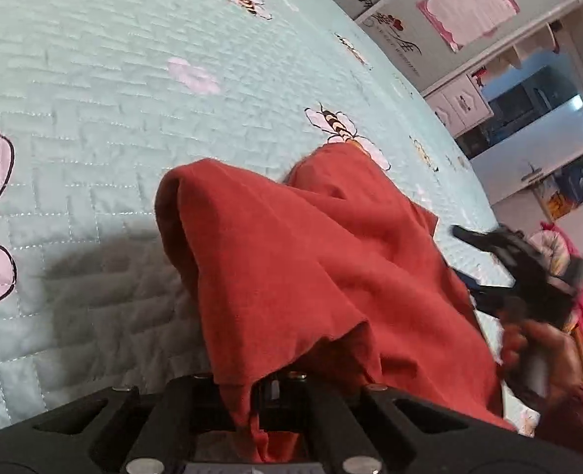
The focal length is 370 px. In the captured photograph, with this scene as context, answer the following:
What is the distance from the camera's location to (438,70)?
2.227 m

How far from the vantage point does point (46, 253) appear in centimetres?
14.0

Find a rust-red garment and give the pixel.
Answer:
(308,272)

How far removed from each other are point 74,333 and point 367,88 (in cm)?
80.0

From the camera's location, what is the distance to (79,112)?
0.189 meters

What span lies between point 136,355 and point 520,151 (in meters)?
3.551

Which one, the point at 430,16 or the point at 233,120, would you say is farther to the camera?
the point at 430,16

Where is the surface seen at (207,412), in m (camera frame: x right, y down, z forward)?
(-0.021, 0.044, 0.084)

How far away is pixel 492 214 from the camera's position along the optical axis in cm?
153.4

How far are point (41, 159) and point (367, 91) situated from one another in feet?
2.407

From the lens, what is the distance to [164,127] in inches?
9.41

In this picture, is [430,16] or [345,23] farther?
[430,16]

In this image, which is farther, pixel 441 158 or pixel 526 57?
pixel 526 57

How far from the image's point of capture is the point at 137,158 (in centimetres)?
20.8

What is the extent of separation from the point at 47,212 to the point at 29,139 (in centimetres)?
4.7

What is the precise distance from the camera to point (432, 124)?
1.339m

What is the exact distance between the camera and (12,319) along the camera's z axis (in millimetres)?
115

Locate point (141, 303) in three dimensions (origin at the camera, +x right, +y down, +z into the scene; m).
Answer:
(-0.073, 0.032, 0.166)

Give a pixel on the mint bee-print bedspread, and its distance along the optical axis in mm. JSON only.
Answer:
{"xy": [86, 84], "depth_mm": 202}
